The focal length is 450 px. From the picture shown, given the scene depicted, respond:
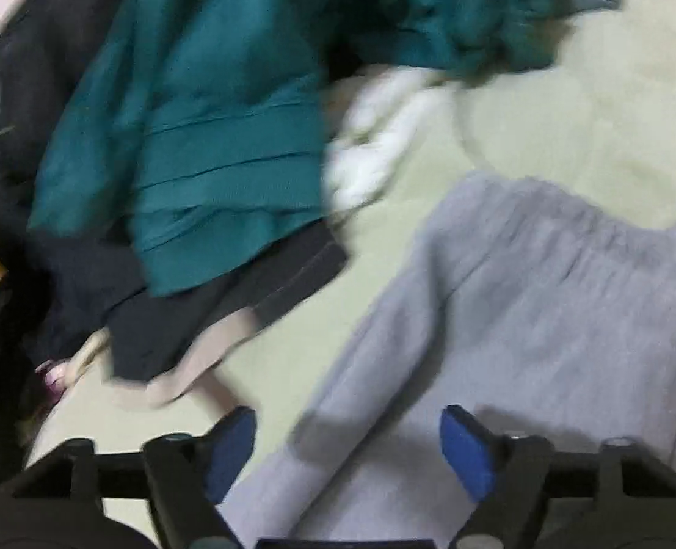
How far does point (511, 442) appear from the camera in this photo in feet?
0.284

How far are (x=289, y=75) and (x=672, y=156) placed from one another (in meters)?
0.235

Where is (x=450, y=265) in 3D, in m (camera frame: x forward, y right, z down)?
(0.172, 0.043, -0.004)

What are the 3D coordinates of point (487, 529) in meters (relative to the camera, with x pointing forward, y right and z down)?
(0.057, 0.022, 0.037)

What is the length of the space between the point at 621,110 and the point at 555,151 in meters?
0.050

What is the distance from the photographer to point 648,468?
6.8 centimetres

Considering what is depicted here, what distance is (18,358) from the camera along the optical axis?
0.478 meters

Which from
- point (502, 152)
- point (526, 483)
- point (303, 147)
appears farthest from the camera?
point (303, 147)

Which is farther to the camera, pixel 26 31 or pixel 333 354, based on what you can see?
pixel 26 31

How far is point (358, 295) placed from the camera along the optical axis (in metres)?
0.254

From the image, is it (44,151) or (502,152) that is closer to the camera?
(502,152)

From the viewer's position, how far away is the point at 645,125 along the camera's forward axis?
0.642ft

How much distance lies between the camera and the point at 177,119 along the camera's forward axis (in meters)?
0.298

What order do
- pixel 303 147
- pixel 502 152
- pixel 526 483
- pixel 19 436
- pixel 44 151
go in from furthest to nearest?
pixel 19 436 → pixel 44 151 → pixel 303 147 → pixel 502 152 → pixel 526 483

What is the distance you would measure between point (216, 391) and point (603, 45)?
34.8cm

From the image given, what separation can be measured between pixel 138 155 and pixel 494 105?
10.03 inches

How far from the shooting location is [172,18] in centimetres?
26.7

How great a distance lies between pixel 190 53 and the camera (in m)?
0.274

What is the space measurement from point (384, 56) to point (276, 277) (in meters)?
0.181

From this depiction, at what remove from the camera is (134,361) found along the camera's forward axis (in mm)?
342

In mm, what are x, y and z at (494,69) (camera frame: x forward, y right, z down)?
(285, 108, -145)

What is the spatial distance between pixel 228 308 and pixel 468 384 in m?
0.187

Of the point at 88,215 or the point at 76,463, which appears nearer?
the point at 76,463
